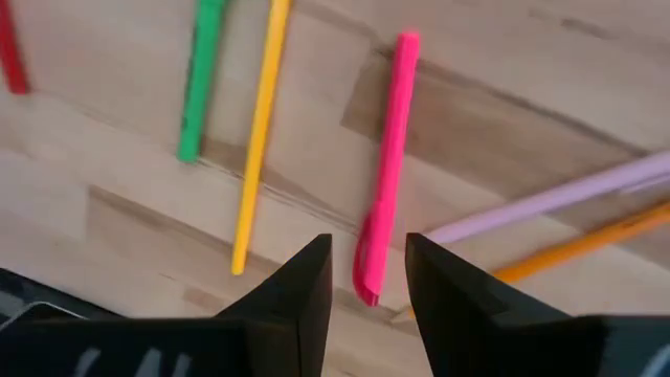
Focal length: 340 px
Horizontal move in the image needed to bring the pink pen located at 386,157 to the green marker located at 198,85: left.
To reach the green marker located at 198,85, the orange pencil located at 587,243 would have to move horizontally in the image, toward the left.
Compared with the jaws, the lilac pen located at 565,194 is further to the right in the image.
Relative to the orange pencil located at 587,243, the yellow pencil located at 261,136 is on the left in the image.
